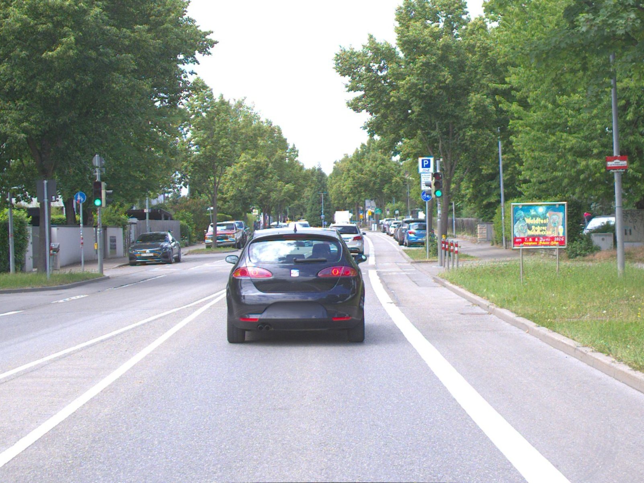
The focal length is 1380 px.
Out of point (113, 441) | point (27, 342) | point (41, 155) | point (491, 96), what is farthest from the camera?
point (491, 96)

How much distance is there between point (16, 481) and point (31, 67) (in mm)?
29049

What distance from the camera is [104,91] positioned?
124 feet

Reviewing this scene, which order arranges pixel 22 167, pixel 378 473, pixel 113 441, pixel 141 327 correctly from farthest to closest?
pixel 22 167 → pixel 141 327 → pixel 113 441 → pixel 378 473

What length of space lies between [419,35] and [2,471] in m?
44.7

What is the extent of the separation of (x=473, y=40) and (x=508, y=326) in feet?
123

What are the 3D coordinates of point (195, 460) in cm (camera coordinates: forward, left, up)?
(871, 80, -137)

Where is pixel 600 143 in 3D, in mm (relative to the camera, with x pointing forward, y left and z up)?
(42602, -8618, 3013)

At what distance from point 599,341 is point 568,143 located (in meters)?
31.2

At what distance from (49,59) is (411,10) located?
66.0 ft

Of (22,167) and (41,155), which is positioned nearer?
(22,167)

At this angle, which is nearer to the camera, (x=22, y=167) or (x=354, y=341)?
(x=354, y=341)

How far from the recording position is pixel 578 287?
2464 centimetres

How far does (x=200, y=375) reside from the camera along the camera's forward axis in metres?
13.4

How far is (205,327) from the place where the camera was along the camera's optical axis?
64.1 ft

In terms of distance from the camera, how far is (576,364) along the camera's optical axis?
48.3 ft

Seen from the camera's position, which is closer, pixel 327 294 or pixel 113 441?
pixel 113 441

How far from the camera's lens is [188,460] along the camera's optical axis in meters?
8.76

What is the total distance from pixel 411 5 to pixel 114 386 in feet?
144

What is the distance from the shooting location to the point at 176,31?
38.1 meters

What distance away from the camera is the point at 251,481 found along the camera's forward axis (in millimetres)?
8076

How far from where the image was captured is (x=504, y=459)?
348 inches

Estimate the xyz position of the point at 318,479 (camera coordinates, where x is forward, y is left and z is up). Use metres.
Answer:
(8.07, 0.02, -1.39)
